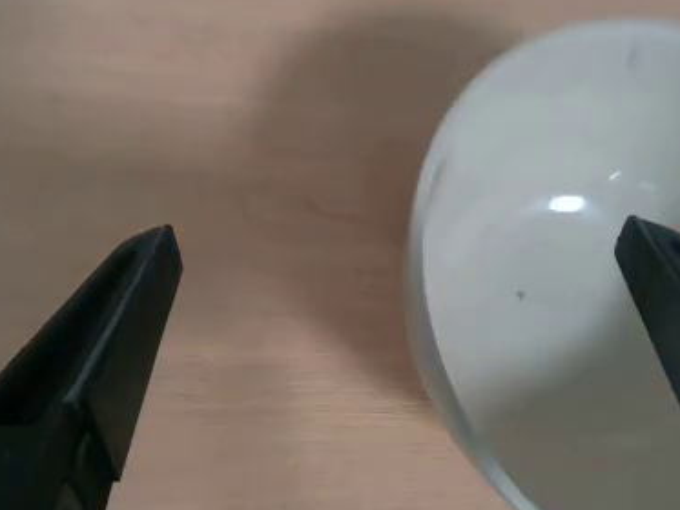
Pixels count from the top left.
> Give me the depth of point (205,274). Report lengths in mm.
roughly 171 millimeters
> what depth is the bowl at (633,352) at
Report lengths in mm.
roughly 186 millimeters
> quick check: point (628,414) or point (172,492) closer to cam?
point (172,492)
> Find the depth of point (221,361). Report lengths in mm.
roughly 165 millimeters
> I want to know how far point (635,343) is from the camera. Report lengths in mm.
roughly 187 millimeters
> Find the distance between point (203,356) and the camera. Report lengths in mm.
roughly 164 millimeters
> Looking at this photo, what's the depth of point (310,237)? Report lengths in mm.
roughly 181 millimeters
> Find the distance between point (203,356) and the bowl at (633,352). Report lengths in mm.
roughly 134 millimeters
